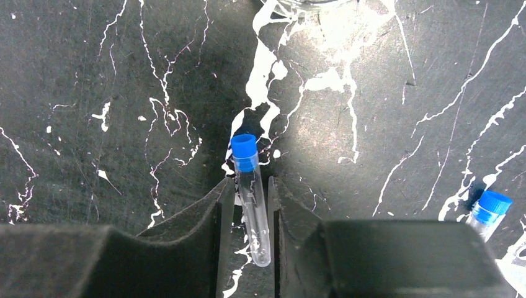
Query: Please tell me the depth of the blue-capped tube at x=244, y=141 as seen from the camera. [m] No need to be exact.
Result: 0.14 meters.
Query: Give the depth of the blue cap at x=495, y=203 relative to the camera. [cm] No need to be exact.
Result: It's 15 centimeters away.
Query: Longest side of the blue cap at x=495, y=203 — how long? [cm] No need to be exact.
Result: About 2 centimeters, I think.
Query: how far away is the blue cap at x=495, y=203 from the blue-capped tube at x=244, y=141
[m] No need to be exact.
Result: Around 0.14 meters, point to point.
